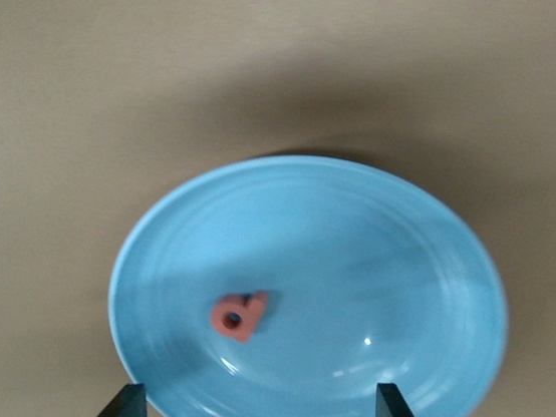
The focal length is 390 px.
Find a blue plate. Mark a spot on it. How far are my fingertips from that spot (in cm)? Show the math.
Where the fingertips would meet: pixel (262, 391), depth ≈ 16.4 cm
Blue plate: pixel (382, 288), depth ≈ 19.8 cm
Forward = object depth - fingertip depth = 19.8 - 16.4 = 3.4 cm
Right of the fingertips ≈ 5.9 cm
Down from the fingertips ≈ -4.0 cm
Straight-line distance = √(forward² + right² + down²) = √(3.4² + 5.9² + (-4.0)²) = 7.9 cm
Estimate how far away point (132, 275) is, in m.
0.19
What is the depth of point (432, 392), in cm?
21.4
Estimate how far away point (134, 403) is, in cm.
13.8
